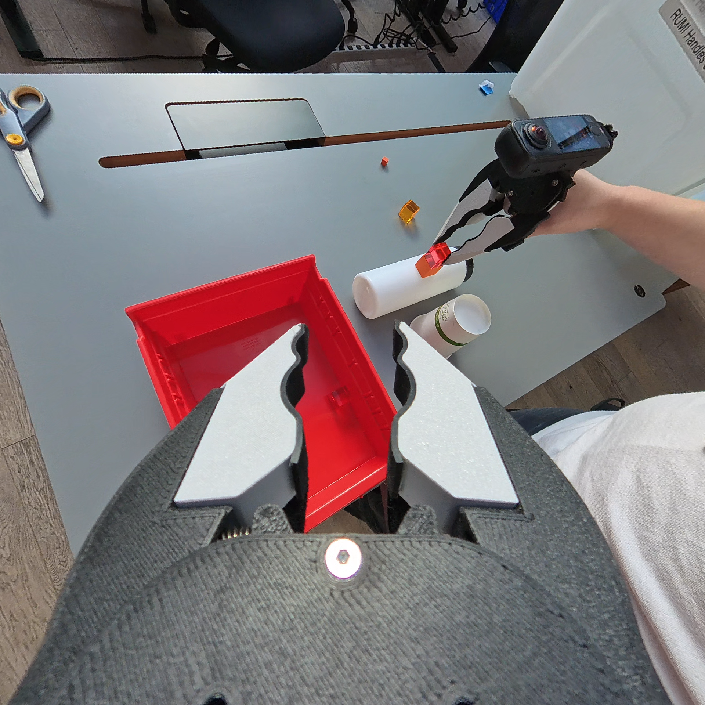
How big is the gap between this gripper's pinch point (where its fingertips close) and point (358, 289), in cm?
32.0

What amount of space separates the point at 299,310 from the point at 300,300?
16mm

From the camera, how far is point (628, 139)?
62.6 cm

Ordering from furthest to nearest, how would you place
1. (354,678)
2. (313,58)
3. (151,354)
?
1. (313,58)
2. (151,354)
3. (354,678)

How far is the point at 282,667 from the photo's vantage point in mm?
40

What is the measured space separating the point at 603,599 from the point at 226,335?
16.83 inches

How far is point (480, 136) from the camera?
71.0 cm

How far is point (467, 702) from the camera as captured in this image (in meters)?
0.04

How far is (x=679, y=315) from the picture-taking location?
2.05 metres

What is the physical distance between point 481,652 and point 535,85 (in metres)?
1.08

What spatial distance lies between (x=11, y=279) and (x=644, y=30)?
3.637 ft

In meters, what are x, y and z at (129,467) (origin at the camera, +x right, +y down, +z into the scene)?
(-0.259, 0.133, 0.343)

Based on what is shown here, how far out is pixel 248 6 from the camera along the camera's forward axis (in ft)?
3.20

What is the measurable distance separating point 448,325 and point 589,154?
0.22 m

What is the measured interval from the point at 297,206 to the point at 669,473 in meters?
0.56

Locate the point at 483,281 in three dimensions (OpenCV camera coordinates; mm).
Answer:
(260, -141, 586)

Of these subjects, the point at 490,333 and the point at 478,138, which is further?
the point at 478,138

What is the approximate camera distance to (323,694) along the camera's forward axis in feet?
0.12

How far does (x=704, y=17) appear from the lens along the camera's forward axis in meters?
0.49

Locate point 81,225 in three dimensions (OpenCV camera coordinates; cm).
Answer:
(-36.5, -17.2, 39.9)

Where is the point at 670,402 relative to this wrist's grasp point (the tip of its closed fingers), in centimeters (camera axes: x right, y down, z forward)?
(31.5, 6.4, 14.0)

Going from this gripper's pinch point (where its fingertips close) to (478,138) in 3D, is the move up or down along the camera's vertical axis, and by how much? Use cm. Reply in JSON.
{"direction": "up", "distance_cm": 49.7}

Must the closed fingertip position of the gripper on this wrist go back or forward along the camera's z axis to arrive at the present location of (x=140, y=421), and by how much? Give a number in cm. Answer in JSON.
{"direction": "forward", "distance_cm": 20.6}

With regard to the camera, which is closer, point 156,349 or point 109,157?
point 156,349

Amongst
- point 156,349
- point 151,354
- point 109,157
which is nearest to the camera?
point 151,354

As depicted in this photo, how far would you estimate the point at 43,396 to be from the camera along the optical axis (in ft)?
1.11

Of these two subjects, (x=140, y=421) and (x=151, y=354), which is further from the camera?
(x=140, y=421)
